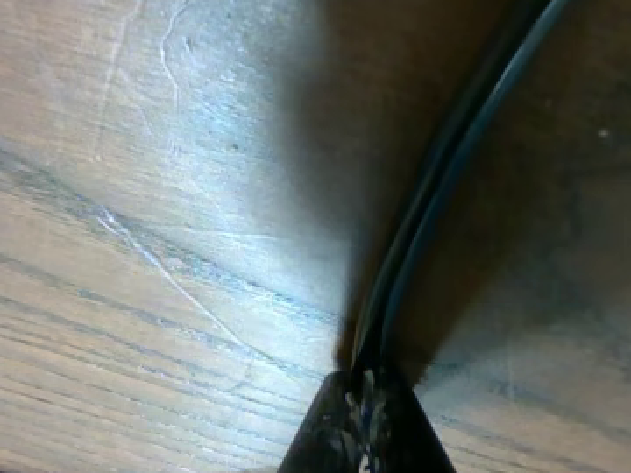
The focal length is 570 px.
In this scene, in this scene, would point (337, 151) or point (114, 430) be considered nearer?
point (337, 151)

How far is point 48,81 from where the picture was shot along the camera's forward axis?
0.071m

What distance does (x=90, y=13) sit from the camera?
0.210ft

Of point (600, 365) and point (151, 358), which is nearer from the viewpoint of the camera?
point (600, 365)

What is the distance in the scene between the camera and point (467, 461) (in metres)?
0.104

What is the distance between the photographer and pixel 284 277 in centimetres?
8.4

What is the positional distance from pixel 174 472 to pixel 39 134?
86 mm

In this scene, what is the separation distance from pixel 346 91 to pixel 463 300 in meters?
0.034

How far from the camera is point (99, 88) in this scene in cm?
7.0

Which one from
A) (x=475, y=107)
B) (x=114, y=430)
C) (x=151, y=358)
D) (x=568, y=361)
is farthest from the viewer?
(x=114, y=430)

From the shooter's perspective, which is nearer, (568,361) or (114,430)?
(568,361)

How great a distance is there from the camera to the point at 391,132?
0.065 meters

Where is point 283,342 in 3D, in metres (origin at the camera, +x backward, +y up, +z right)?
(-0.093, -0.017, -0.005)

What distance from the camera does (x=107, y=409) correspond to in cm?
12.0

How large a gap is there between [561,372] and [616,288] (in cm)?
1.8

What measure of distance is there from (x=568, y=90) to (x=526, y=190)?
13 mm

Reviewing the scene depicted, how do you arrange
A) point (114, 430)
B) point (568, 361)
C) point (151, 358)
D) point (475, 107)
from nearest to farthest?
point (475, 107) → point (568, 361) → point (151, 358) → point (114, 430)

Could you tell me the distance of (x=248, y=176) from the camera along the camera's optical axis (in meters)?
0.073

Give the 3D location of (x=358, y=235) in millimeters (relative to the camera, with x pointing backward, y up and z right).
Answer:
(-75, 0, 6)

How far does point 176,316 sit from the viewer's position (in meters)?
0.095

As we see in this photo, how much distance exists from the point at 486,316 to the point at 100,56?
60 mm

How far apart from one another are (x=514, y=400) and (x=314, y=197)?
0.048 m

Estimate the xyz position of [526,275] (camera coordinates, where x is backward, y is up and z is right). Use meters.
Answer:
(-0.073, -0.005, 0.028)
